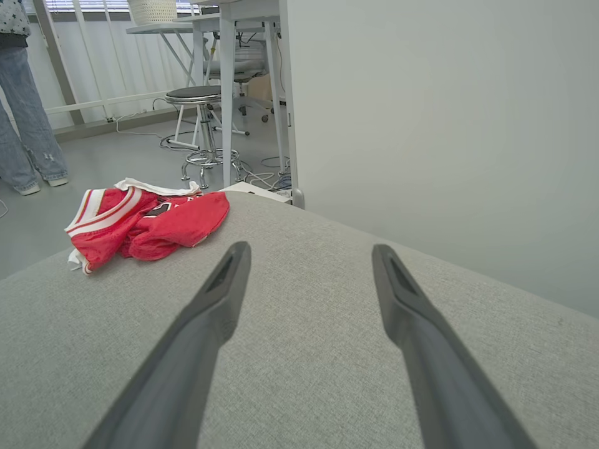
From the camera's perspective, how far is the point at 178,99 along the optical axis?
1.406 m

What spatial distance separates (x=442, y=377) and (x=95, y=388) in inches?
12.57

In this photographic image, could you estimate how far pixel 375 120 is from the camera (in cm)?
63.6

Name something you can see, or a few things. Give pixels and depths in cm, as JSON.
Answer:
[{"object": "garment", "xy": [145, 221], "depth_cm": 43.5}]

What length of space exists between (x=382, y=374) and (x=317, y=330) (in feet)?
0.238

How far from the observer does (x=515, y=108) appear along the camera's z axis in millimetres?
455

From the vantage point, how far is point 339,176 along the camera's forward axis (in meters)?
0.775

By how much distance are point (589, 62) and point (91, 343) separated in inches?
26.76

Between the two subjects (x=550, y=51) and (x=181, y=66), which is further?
(x=181, y=66)

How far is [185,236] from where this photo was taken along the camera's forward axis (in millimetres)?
426

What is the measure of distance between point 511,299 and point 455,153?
0.964ft

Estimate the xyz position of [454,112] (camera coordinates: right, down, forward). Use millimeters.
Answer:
(266, -192, 520)

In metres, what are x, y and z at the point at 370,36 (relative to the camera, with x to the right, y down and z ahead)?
(0.135, -0.354, 0.568)

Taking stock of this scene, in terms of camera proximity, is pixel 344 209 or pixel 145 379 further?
pixel 344 209

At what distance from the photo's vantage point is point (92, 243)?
39.1 cm

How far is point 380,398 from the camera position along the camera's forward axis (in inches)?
9.58

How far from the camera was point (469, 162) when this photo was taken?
0.536 m

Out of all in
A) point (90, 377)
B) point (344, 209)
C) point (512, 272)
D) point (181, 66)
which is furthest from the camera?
point (181, 66)
